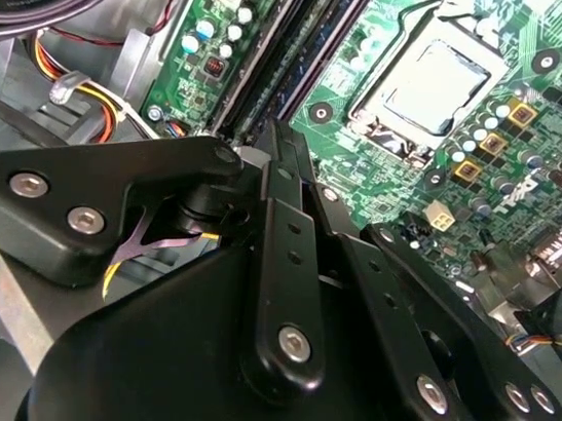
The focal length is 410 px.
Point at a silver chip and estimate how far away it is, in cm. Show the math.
Location: (435, 83)
Opposite edges: (409, 121), (462, 56)
Apparent span = sqrt((462 - 409)^2 + (121 - 56)^2) = 84 px
Real span: about 3.7 cm
Depth = focal length * real span / apparent span = 410 * 3.7 / 84 = 18.1 cm
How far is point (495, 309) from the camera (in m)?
0.23
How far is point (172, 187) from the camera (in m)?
0.10
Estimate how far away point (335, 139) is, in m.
0.22
